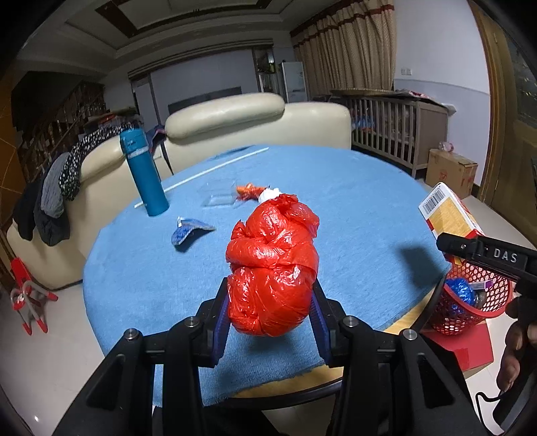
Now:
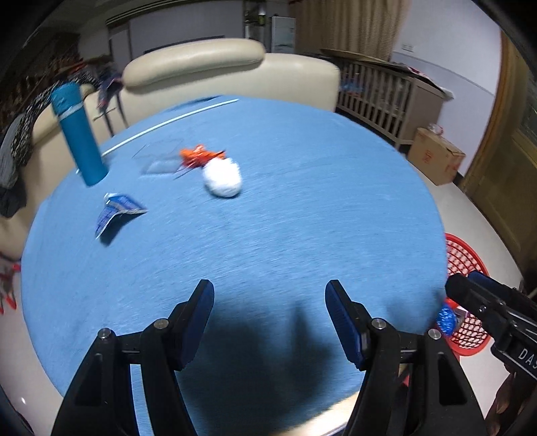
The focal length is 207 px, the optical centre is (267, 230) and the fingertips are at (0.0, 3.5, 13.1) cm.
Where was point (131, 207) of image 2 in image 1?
[204, 225]
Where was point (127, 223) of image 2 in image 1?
[201, 237]
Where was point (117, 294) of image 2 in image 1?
[198, 281]
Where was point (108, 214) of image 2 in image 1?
[186, 229]
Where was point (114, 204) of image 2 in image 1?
[189, 223]
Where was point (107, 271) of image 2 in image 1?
[186, 268]
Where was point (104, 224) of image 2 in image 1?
[184, 235]
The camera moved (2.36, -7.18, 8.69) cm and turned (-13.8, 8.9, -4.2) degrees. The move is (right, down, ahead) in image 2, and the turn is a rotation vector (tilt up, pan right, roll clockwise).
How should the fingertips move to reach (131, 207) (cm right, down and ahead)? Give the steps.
Match in image 1: (204, 225)
Lens distortion: too large to triangulate
Depth by eye ≈ 24.4 cm
Right of the camera ≈ -19.1 cm
Down from the camera ≈ -3.2 cm
From the fingertips = (right, down, depth) - fingertips = (-19.1, -3.2, 24.4) - (0.0, 3.5, 13.1) = (-19.1, -6.7, 11.3) cm
If I closed now, would that point be between the fingertips? no
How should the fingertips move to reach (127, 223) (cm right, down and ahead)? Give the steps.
Match in image 1: (201, 237)
Lens distortion: significant, but it mostly cancels in the depth
Without the rotation = (201, 237) rotated by (13.8, -8.9, 4.2) degrees = (163, 179)
Disparity in y = 179 - 223 = -44 px
Pixels from centre = 179 - 230 = -51 px
Depth = (focal length × move down - pixels from centre × move ahead) / disparity = (207 × (-7.18) - (-51) × 8.69) / (-44) = (-1486.26 - (-443.19)) / (-44) = -1043.07 / (-44) = 23.7 cm
Right of the camera ≈ -19.2 cm
Down from the camera ≈ -0.9 cm
From the fingertips = (right, down, depth) - fingertips = (-19.2, -0.9, 23.7) - (0.0, 3.5, 13.1) = (-19.2, -4.4, 10.6) cm
If I closed now, would that point be between the fingertips? no
